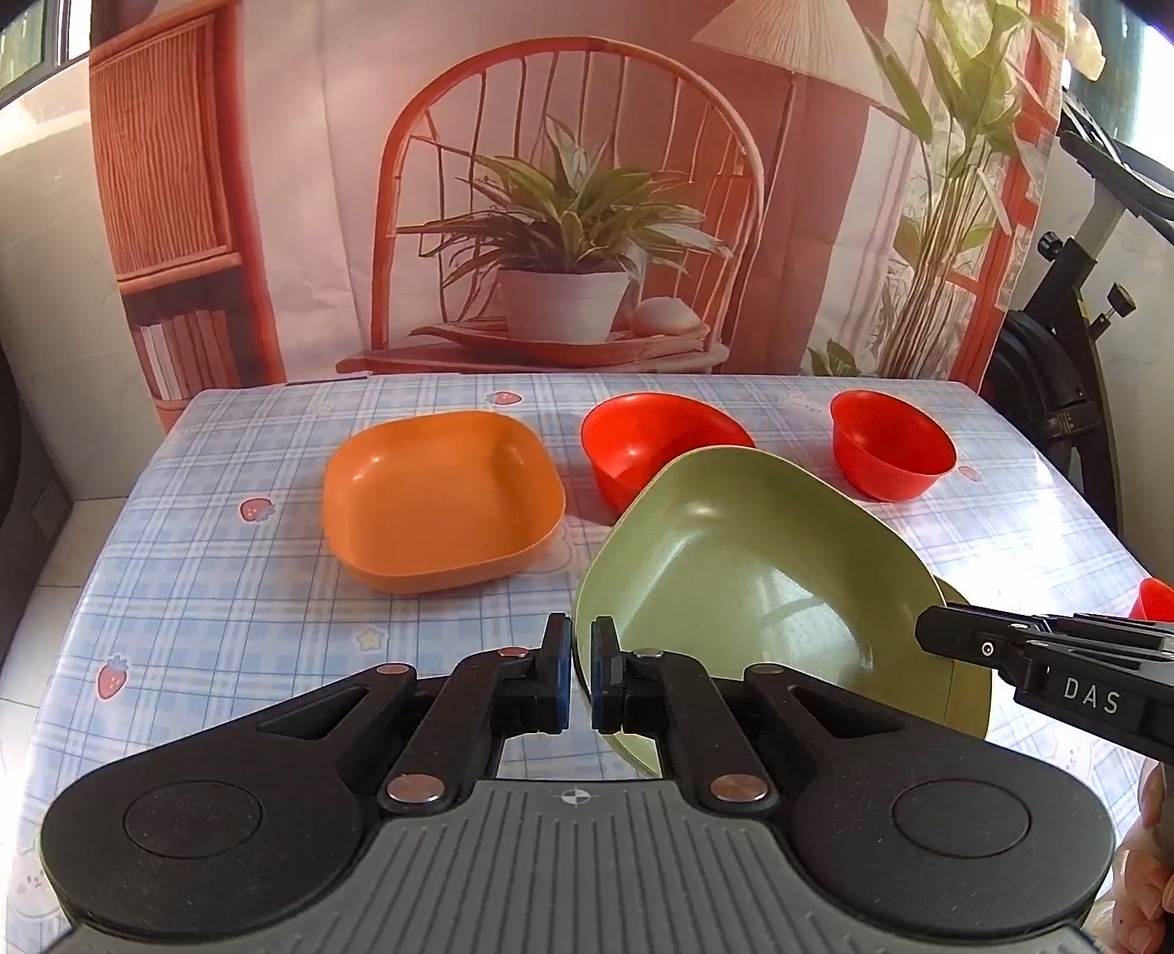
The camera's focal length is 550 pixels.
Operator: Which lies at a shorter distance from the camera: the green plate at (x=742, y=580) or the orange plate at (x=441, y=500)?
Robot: The green plate.
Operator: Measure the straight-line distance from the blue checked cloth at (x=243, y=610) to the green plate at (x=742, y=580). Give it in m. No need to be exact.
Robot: About 0.28 m.
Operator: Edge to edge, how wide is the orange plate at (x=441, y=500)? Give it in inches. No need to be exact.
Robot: About 6 in.
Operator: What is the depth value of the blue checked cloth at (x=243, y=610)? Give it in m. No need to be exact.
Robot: About 0.28 m.
